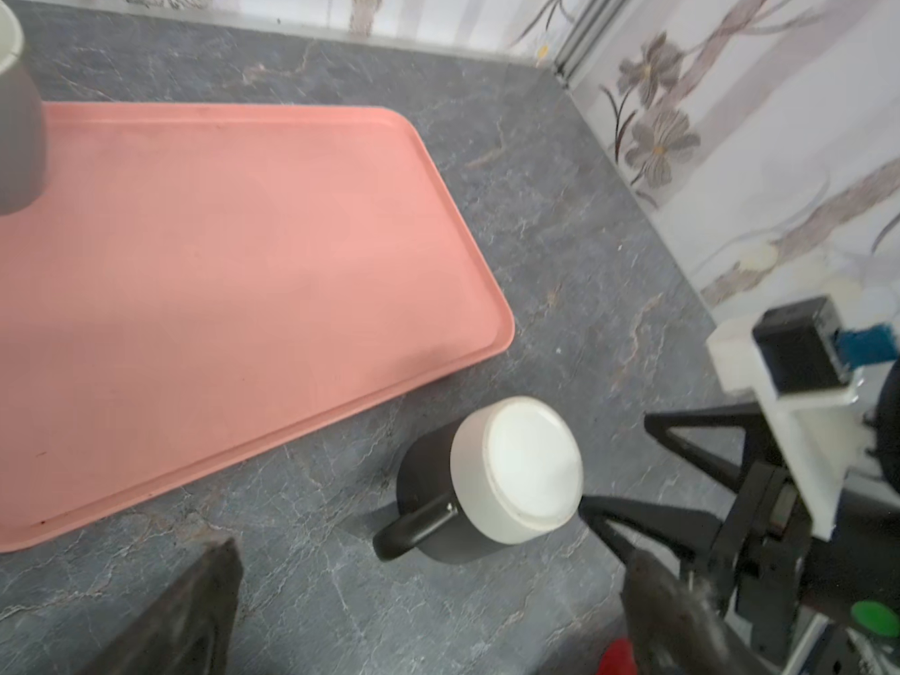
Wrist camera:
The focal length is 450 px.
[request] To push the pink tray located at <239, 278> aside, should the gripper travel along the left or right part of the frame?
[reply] left
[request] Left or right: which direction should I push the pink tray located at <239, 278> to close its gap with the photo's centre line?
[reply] right
